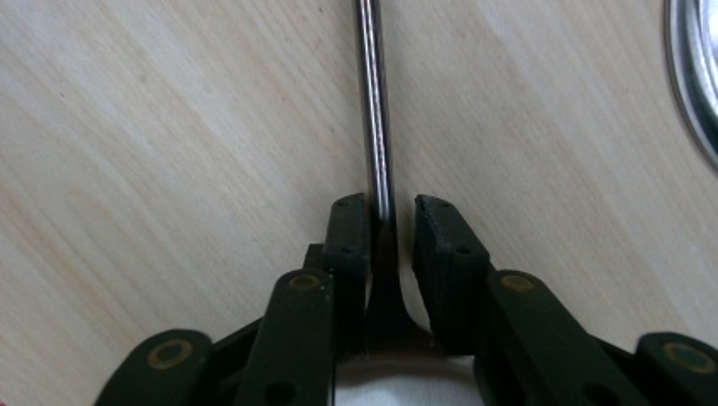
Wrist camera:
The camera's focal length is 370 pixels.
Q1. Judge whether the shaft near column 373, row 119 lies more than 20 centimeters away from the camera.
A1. no

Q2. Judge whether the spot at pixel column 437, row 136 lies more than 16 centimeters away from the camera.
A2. no

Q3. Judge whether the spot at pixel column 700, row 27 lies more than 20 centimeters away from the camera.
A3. no

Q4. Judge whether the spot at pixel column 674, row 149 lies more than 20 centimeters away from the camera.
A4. no

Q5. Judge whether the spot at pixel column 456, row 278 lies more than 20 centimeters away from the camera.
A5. no

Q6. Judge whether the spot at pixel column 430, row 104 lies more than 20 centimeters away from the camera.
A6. no

